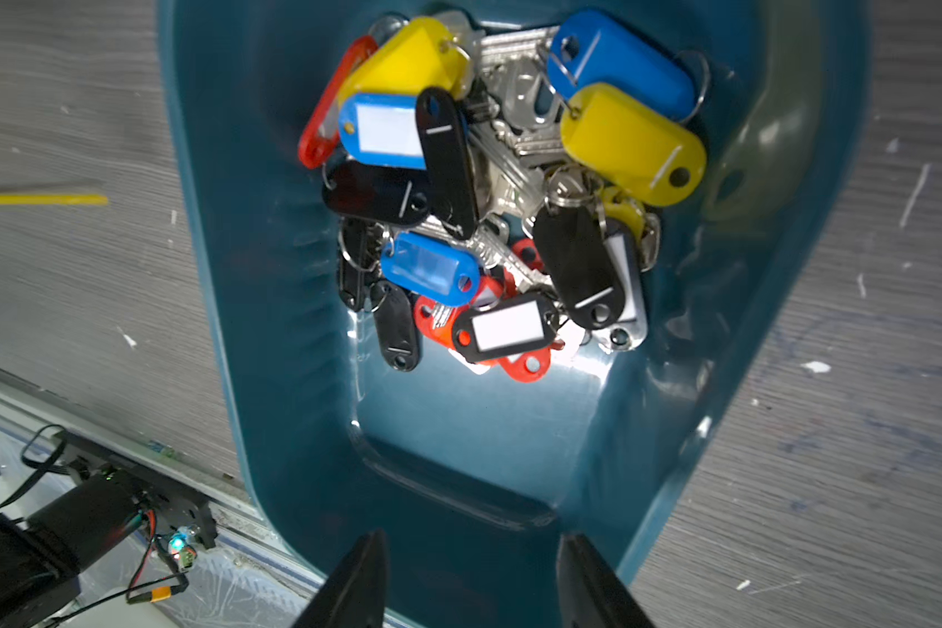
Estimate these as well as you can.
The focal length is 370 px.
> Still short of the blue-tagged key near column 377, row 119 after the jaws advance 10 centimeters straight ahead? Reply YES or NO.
NO
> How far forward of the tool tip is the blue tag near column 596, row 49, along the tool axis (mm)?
71
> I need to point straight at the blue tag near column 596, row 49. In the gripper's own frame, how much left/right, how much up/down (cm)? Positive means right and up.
[3.3, 10.9]
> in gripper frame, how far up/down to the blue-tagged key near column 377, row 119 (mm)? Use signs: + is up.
92
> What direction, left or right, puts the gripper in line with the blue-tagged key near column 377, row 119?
left
